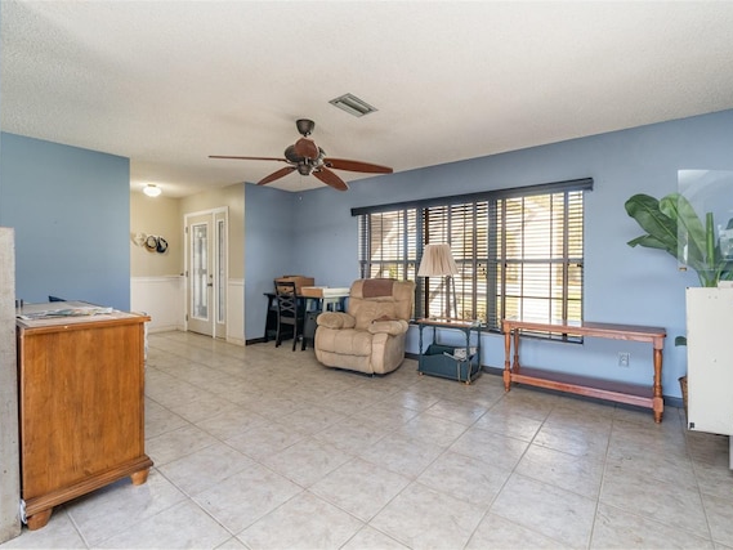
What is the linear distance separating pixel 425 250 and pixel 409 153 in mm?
1140

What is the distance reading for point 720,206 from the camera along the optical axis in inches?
101

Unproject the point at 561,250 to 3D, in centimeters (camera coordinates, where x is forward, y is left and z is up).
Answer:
(355, -201, 25)

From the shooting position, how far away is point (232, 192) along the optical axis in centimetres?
573

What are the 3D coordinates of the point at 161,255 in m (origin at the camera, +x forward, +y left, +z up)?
(6.64, 3.82, 0.36)

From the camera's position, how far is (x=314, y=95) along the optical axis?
2.67 m

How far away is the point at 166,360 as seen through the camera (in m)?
4.64

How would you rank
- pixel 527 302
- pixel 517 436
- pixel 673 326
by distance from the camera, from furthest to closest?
1. pixel 527 302
2. pixel 673 326
3. pixel 517 436

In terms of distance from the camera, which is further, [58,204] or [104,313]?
[58,204]

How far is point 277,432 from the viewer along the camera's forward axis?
8.44 feet

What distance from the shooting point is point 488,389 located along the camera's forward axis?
11.3 feet

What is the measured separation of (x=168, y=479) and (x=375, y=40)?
277 cm

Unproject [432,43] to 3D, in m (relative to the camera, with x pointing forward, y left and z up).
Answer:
(2.03, -0.39, 1.35)

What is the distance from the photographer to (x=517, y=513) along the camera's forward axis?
1.69m

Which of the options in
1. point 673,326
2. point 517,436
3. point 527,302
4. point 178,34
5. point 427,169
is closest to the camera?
point 178,34

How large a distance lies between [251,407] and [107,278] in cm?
261

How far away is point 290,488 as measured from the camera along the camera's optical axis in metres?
1.91

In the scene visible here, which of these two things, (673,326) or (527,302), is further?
(527,302)

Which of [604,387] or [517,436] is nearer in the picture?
[517,436]

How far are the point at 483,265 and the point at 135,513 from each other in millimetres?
3639

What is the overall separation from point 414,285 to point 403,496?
277 centimetres

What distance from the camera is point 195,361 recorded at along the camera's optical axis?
4.57 metres

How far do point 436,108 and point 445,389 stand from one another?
102 inches
